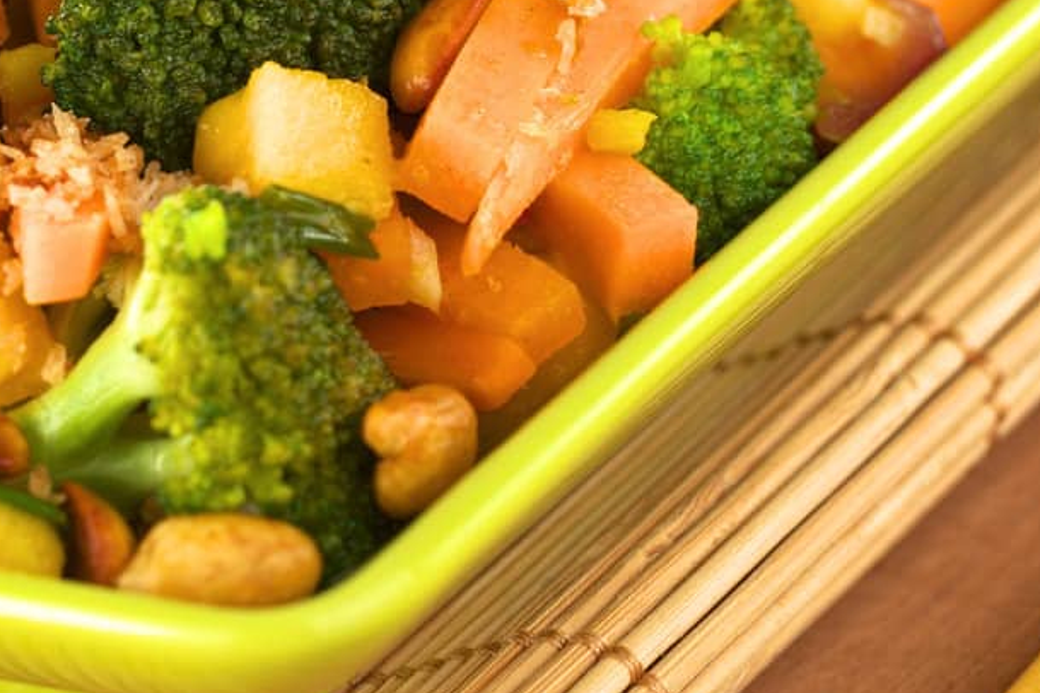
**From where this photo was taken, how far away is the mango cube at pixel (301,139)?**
About 36.9 centimeters.

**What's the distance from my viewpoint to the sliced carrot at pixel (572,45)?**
It's roughly 37.7 centimeters from the lens.

